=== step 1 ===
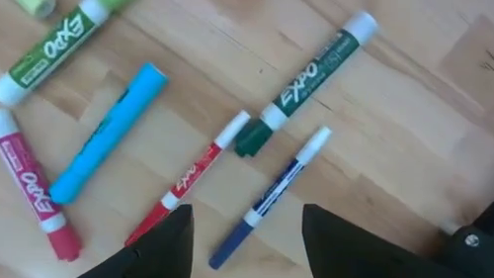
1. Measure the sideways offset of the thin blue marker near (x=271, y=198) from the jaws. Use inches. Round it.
Right: 1 in
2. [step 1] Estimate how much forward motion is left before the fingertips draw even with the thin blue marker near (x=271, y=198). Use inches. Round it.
About 4 in
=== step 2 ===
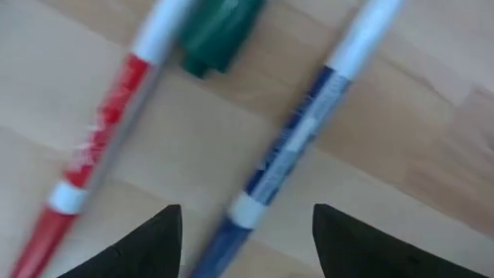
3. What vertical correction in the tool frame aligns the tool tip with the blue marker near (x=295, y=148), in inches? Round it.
Up: 1 in
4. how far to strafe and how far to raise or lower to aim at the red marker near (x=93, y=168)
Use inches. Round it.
Left: 2 in and up: 1 in
